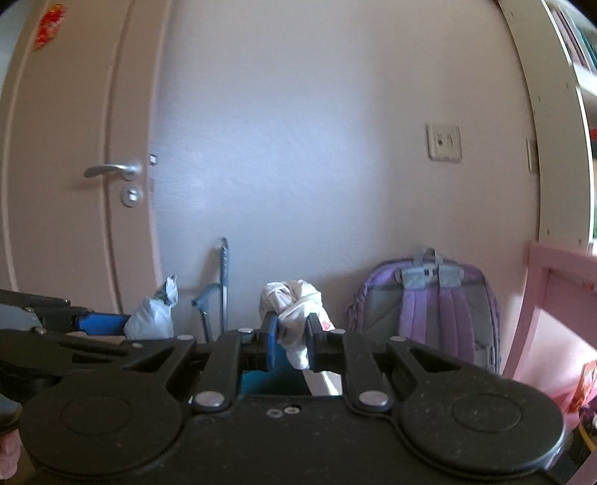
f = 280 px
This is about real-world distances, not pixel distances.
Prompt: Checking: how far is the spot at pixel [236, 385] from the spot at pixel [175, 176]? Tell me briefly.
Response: Just about 735 mm.

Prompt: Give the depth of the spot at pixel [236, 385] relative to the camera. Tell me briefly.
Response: The camera is 64 mm from the spot at pixel [236, 385].

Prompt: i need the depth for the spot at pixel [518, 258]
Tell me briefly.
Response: Its depth is about 542 mm.

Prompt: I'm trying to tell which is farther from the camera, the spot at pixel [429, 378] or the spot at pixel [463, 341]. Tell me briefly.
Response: The spot at pixel [463, 341] is deeper.

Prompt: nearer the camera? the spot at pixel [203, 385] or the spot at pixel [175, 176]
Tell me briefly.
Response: It looks like the spot at pixel [203, 385] is nearer.

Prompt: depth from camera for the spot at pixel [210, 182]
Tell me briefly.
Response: Looks like 669 mm.

